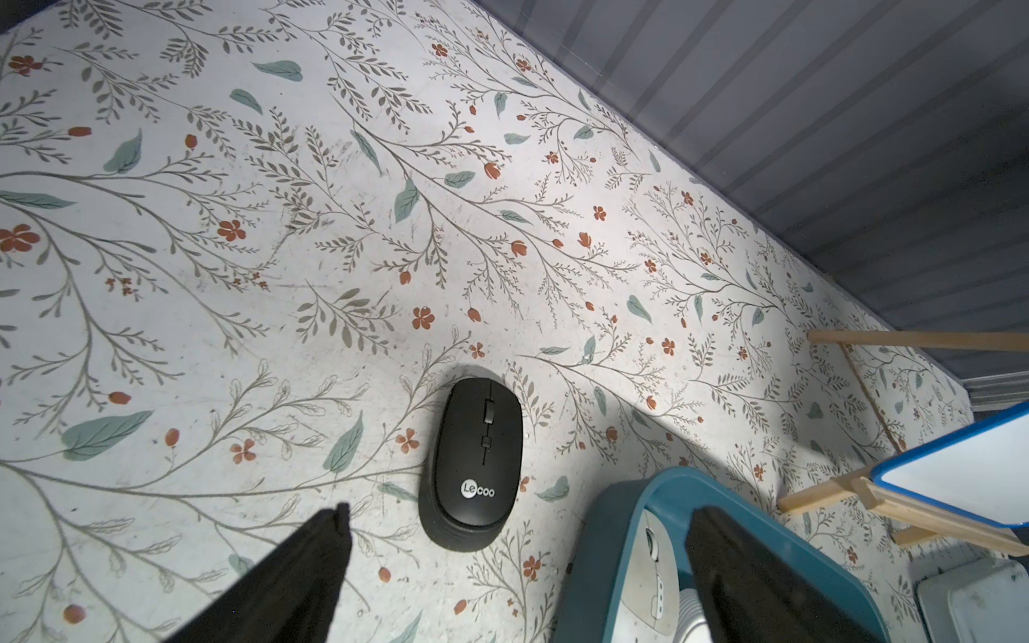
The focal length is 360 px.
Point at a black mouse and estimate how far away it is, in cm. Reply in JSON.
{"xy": [473, 463], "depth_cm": 21.7}
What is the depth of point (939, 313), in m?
0.55
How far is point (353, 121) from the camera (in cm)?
28.7
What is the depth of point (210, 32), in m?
0.26
